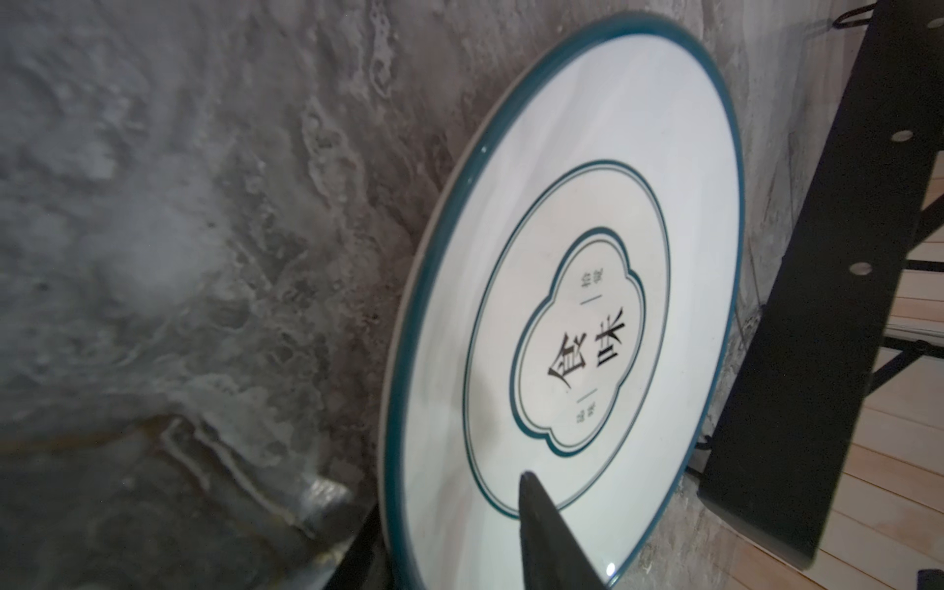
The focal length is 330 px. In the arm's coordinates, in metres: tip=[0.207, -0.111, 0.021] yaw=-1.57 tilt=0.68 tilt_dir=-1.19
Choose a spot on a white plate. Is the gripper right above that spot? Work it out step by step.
White plate: at (568, 306)
Going straight down, the gripper lands at: (459, 495)
Gap right in the image ≈ 0.048 m
Gap up in the image ≈ 0.044 m
Image right, in the arm's axes = (cos(yaw), sin(yaw)) = (cos(-1.57), sin(-1.57)) = (0.001, -1.000)
Image up, in the arm's axes = (-sin(yaw), cos(yaw)) = (1.000, 0.001)
Move = gap right × image right + gap up × image up = 0.048 × (0.001, -1.000) + 0.044 × (1.000, 0.001) = (0.044, -0.048) m
Target = tip + move = (0.207, -0.111) + (0.044, -0.048) = (0.251, -0.159) m
Length of the move = √(0.044² + (-0.048)²) = 0.065 m
Lined up (within 0.02 m)? 0.065 ≥ 0.02, so no
